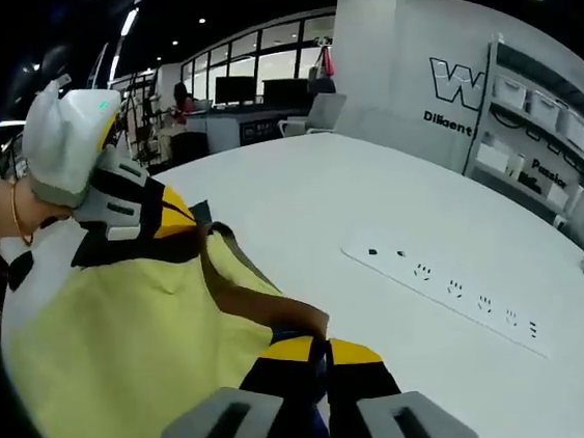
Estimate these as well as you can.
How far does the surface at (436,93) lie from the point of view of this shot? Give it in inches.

The camera is 63.1 inches from the surface at (436,93).

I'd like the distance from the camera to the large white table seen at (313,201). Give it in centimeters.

The camera is 32.0 centimeters from the large white table seen at (313,201).

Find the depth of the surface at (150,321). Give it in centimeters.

That's 13.9 centimeters.

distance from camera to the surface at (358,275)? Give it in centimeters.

It's roughly 19.5 centimeters from the lens.

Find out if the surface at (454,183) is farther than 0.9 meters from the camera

nope

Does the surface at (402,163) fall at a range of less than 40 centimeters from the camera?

nope

